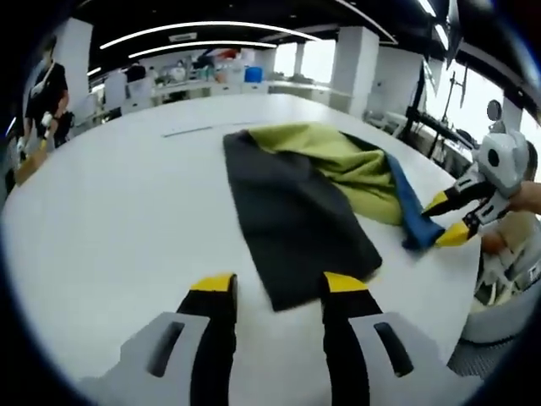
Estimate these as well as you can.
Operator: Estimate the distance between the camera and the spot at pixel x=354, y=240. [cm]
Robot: about 14.8 centimetres
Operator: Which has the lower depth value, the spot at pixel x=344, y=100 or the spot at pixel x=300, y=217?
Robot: the spot at pixel x=300, y=217
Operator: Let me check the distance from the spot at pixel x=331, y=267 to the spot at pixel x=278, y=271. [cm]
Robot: about 4.4 centimetres
